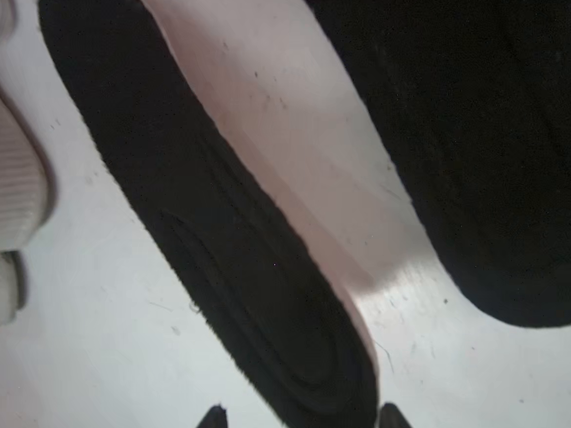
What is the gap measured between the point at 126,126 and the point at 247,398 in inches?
6.35

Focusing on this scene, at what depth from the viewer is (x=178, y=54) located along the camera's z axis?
6.33 inches

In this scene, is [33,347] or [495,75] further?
[33,347]

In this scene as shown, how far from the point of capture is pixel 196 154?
0.508 feet

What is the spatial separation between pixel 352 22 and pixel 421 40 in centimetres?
2.5

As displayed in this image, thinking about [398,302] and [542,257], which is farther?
[398,302]

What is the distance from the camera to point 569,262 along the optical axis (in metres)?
0.11

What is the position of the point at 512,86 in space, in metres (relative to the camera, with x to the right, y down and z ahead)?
(0.073, -0.038, 0.104)

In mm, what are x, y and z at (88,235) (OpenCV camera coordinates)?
(-130, 14, 227)

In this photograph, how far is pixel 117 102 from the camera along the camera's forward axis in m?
0.17

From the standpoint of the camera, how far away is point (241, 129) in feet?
0.51

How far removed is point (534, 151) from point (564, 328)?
6.7 cm

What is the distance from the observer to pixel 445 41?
0.356 feet

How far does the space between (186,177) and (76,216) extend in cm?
11.3

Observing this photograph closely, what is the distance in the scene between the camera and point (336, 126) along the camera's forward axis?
0.453ft

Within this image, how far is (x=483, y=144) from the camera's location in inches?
4.37

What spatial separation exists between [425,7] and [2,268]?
303 millimetres

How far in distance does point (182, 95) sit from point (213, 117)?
1.5cm

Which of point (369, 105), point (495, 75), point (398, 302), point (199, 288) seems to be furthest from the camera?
point (199, 288)

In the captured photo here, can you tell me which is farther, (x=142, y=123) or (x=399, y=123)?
(x=142, y=123)

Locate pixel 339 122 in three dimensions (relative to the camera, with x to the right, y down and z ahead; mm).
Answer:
(23, -35, 137)

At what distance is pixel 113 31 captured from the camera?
0.16 meters

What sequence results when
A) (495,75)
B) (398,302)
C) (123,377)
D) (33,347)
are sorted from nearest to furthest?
(495,75) → (398,302) → (123,377) → (33,347)
